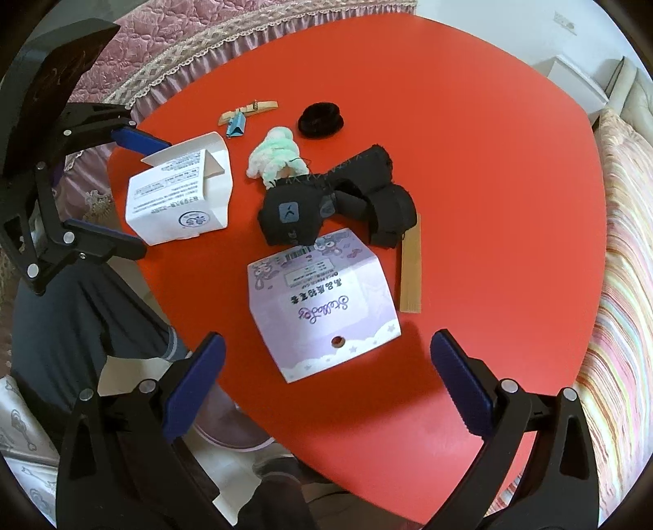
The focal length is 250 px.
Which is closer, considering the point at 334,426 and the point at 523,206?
the point at 334,426

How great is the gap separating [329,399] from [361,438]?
0.094ft

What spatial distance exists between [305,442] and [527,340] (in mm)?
147

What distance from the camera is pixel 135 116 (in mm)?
265

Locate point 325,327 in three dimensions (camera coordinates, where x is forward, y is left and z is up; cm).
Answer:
(11.5, 0.0, -2.9)

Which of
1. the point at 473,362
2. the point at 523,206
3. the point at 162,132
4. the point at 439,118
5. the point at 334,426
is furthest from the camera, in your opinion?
the point at 162,132

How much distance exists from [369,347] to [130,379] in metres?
0.856

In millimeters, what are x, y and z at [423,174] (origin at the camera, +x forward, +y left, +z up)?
(162, -70, 64)

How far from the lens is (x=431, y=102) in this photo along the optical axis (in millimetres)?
196

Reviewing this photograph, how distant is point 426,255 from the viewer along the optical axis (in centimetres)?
14.1

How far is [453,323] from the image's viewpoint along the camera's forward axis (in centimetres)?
12.6

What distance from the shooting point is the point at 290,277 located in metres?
0.122

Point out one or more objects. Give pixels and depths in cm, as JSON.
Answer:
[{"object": "flat wooden stick", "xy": [411, 275], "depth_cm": 13.3}, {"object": "lilac carton", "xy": [323, 310], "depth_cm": 11.4}, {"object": "black fabric", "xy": [339, 204], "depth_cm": 12.6}]

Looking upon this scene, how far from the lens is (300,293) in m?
0.113

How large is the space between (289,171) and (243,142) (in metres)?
0.078

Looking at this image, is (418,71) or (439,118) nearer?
(439,118)

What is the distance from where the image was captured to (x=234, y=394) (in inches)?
4.71

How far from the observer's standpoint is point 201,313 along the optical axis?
13.7 centimetres
